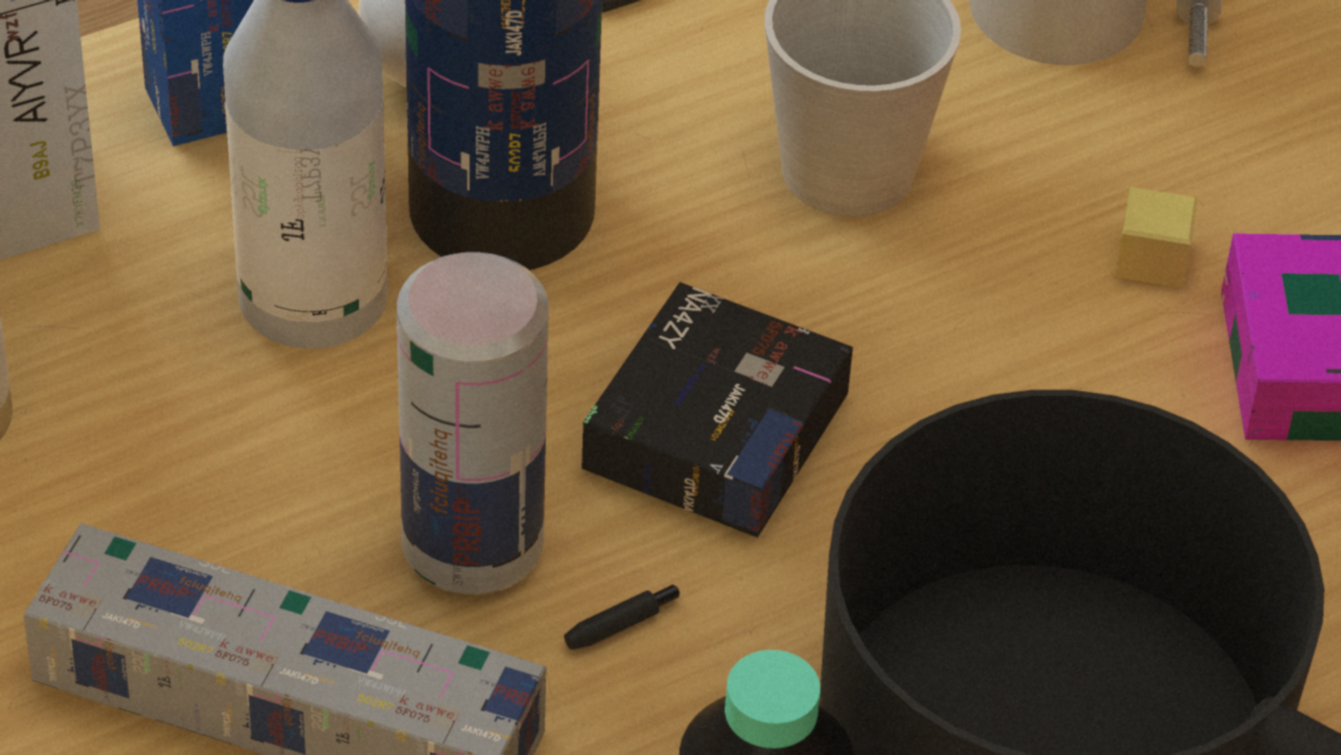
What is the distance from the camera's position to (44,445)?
1.439 metres

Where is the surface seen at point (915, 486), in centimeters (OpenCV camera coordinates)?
(8.8, 3.9, 135.6)

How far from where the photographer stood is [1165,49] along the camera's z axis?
5.309 feet

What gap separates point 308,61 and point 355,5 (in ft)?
0.792

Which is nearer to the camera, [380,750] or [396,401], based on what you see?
[380,750]

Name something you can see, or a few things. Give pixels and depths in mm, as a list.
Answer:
- cup (852, 125): 1492 mm

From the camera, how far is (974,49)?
1.614 metres

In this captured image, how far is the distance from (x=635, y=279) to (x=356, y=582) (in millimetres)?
191

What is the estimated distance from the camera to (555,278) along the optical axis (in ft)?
4.956

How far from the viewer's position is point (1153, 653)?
4.544ft

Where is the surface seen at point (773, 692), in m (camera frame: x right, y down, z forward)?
(0.033, 0.101, 1.212)

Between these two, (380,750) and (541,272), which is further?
(541,272)

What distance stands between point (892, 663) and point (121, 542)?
28.3cm

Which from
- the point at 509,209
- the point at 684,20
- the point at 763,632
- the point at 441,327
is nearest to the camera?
the point at 441,327

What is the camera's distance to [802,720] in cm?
120.7

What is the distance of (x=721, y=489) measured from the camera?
4.627 feet

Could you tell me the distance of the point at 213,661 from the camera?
1.321m

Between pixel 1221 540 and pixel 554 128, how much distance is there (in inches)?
12.07
